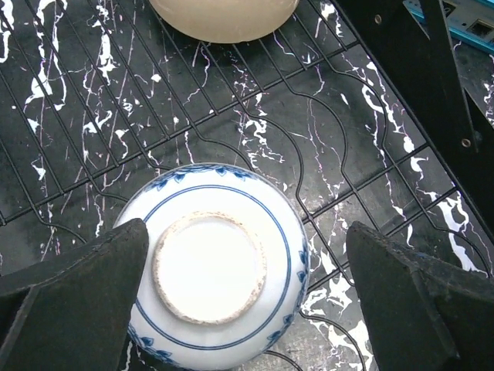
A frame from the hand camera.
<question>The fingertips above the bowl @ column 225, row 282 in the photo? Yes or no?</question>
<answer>yes</answer>
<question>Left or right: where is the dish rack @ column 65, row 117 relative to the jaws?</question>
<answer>left</answer>
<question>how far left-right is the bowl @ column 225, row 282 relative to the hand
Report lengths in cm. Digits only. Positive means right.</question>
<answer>-0.8</answer>
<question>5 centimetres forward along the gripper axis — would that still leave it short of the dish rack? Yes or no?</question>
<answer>yes</answer>
